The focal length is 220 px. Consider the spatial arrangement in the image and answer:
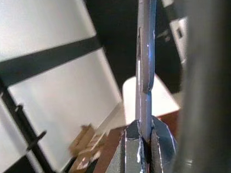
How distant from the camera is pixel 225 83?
2.39 inches

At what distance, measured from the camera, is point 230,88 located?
0.061 metres

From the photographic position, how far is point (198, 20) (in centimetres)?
6.3

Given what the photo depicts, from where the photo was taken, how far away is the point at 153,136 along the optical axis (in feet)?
0.290

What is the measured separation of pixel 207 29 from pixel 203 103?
2.1cm

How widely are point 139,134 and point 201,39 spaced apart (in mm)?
46

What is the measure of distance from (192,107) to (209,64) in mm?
14

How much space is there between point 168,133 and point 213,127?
25 mm

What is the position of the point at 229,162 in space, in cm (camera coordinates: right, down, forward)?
(3.5, 2.4, 6.6)

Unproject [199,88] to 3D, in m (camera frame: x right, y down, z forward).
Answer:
(0.025, 0.001, 0.065)

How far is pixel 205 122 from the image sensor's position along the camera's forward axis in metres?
0.066

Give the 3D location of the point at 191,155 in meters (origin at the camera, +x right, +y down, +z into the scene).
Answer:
(0.025, 0.023, 0.071)

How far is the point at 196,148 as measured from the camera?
0.070m

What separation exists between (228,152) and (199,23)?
0.040 m

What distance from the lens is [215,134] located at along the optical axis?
0.214 feet

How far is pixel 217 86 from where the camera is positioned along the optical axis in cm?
6.2

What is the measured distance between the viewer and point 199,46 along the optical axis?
6.3 centimetres

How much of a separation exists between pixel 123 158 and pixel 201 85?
3.7 cm
